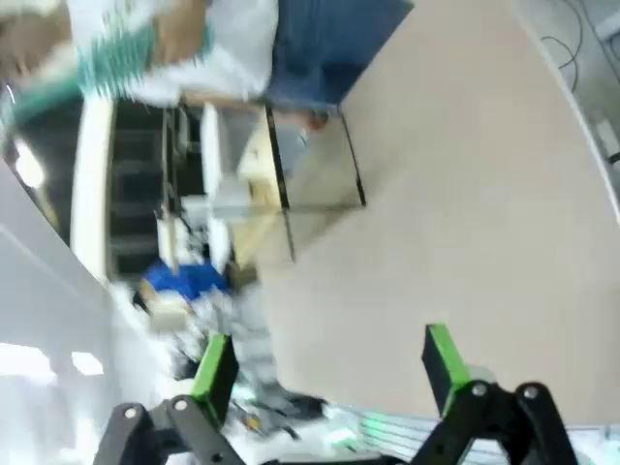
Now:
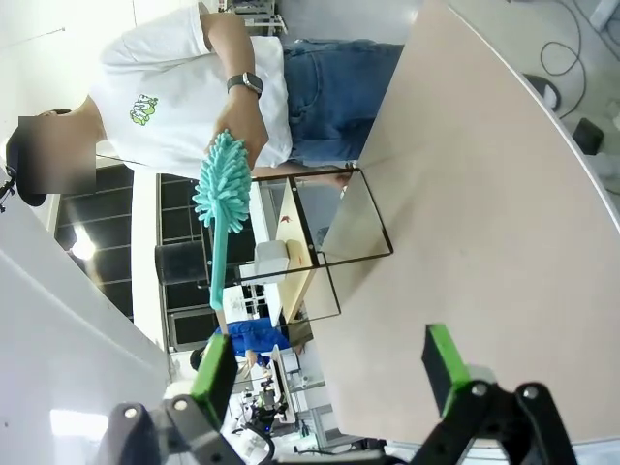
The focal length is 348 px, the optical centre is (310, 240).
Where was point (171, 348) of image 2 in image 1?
[108, 281]
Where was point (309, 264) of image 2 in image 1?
[278, 208]
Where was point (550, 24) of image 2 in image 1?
[552, 20]
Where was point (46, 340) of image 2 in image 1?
out of view
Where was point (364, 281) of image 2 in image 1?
[328, 231]
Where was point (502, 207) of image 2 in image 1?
[500, 179]
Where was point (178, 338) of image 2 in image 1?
[116, 271]
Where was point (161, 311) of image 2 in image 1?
[101, 242]
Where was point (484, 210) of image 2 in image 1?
[480, 179]
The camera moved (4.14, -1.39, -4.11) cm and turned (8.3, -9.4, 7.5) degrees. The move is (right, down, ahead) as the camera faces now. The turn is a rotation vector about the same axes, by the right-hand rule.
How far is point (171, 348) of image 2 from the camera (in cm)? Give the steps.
Same point in image 1: (108, 281)
Lens distortion: too large to triangulate
Depth by eye ~ 574.3 cm
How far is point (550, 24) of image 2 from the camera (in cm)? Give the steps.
Same point in image 1: (552, 20)
Lens distortion: too large to triangulate
Depth by eye ~ 88.6 cm
